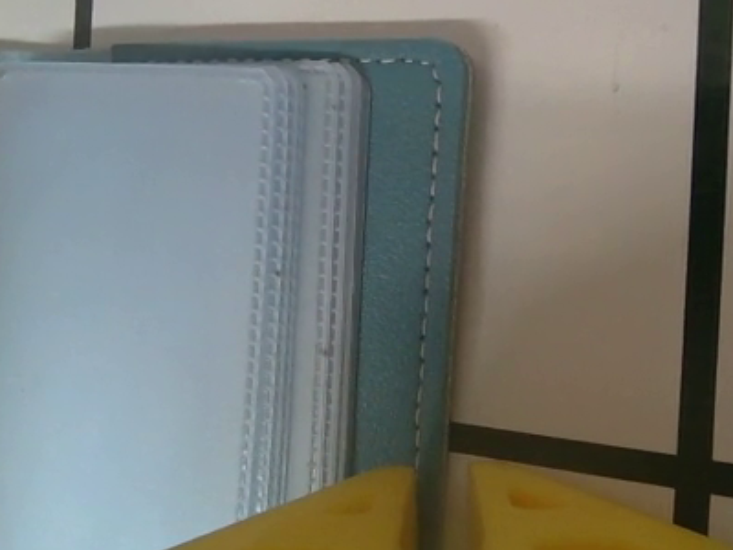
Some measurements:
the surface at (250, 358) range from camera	9.9 cm
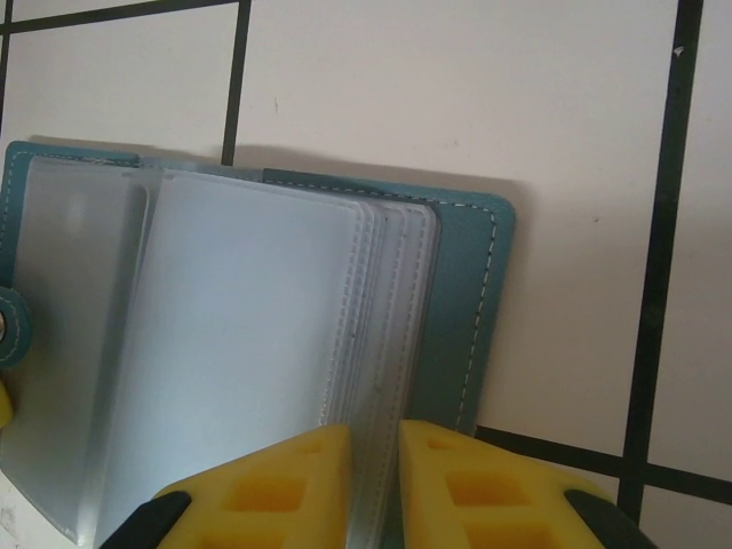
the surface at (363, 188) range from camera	10.1 cm
